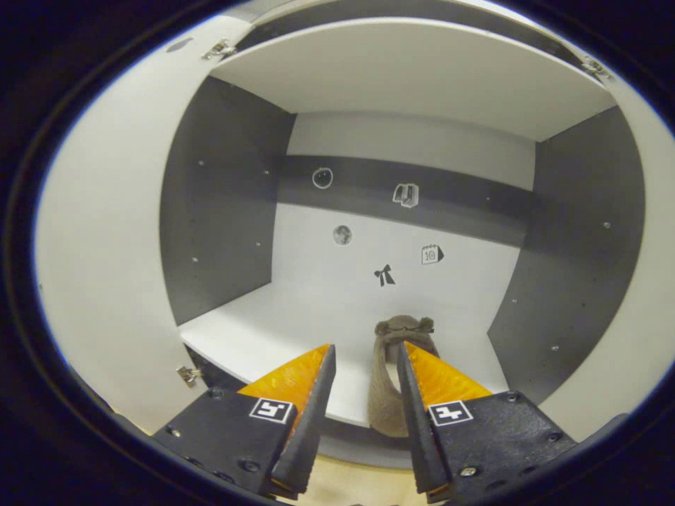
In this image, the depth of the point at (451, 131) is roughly 30.8 centimetres.
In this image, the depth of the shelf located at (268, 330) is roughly 34.1 centimetres.
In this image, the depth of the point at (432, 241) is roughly 37.1 centimetres.
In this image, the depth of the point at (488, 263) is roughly 33.8 centimetres.
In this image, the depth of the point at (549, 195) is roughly 21.3 centimetres.
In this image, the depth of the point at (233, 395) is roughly 7.0 centimetres.
